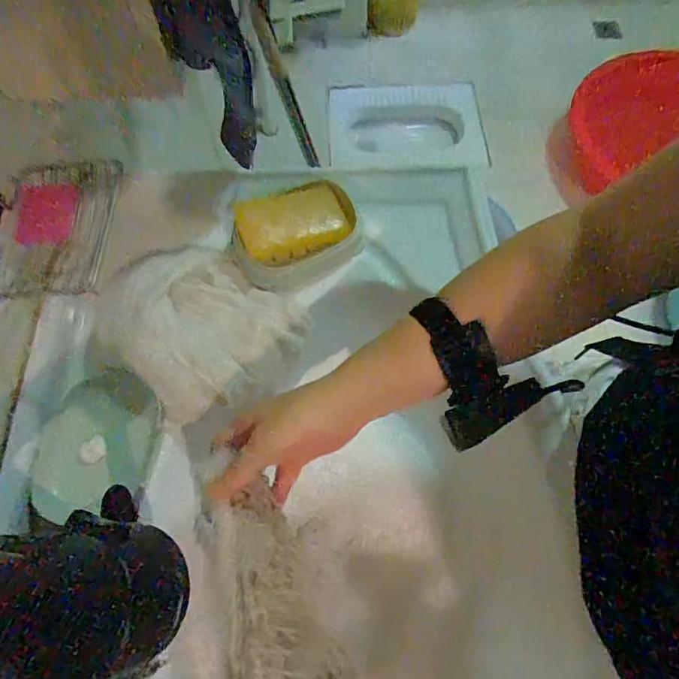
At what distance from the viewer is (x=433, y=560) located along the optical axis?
1.543 ft

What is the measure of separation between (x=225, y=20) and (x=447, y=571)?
20.27 inches

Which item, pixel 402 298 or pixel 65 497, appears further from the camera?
pixel 402 298

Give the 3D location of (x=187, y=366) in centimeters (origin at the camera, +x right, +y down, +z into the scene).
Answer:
(-12.9, 2.3, 41.3)

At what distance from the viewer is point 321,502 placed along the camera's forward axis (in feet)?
1.588

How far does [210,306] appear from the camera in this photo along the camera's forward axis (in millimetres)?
443

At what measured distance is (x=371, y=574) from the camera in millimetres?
473

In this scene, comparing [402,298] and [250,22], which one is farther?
[402,298]

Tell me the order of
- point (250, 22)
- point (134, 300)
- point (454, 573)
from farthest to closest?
1. point (454, 573)
2. point (134, 300)
3. point (250, 22)

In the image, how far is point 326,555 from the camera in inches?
18.81

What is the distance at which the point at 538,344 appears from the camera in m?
0.332

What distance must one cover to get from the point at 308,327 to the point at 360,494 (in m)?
0.174

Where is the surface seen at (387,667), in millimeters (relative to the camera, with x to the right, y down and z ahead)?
(44, 296, 440)

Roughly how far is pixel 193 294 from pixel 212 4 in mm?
227

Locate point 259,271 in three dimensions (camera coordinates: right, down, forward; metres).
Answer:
(-0.078, -0.066, 0.473)

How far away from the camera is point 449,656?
1.446 ft

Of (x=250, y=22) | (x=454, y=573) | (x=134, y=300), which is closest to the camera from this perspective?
(x=250, y=22)

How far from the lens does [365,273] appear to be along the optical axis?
494 millimetres

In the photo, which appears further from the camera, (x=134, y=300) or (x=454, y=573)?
(x=454, y=573)

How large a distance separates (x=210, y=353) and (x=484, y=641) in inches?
14.12

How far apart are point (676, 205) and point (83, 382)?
1.480 ft

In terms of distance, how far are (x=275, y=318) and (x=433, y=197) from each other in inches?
9.15

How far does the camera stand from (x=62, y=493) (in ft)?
1.311
